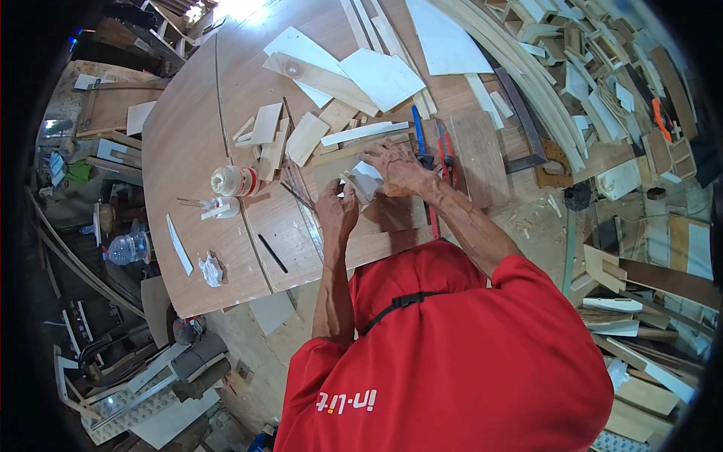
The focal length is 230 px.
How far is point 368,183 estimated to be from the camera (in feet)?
1.644

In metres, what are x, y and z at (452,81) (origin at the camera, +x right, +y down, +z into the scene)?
(0.189, -0.366, 0.446)

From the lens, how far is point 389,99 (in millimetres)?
459

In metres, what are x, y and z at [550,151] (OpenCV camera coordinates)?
(0.412, -0.192, 0.400)

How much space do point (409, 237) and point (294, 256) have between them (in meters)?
0.308

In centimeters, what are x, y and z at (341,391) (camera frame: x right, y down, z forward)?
(-3.6, 17.0, 20.7)

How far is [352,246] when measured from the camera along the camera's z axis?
1.855 feet

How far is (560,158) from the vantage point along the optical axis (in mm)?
394

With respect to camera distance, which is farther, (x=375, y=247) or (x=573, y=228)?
(x=573, y=228)

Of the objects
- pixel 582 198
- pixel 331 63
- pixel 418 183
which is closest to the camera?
pixel 418 183

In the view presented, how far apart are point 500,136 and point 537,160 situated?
0.103 meters

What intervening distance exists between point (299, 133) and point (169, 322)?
257.0 centimetres

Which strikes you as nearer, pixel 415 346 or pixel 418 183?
pixel 415 346

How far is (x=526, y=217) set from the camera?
3.768 feet

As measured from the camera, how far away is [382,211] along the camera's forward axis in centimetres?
51.0

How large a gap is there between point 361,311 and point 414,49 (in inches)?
25.39

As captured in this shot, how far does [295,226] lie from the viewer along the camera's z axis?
0.584m

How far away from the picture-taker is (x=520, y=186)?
45.3 cm

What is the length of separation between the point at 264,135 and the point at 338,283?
458 millimetres

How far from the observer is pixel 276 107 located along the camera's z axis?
1.782 feet

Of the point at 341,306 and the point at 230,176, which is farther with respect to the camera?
the point at 230,176

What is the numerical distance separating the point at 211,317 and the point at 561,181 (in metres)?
2.651

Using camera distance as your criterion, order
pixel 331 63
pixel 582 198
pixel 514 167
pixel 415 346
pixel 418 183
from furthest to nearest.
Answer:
pixel 582 198 → pixel 331 63 → pixel 514 167 → pixel 418 183 → pixel 415 346
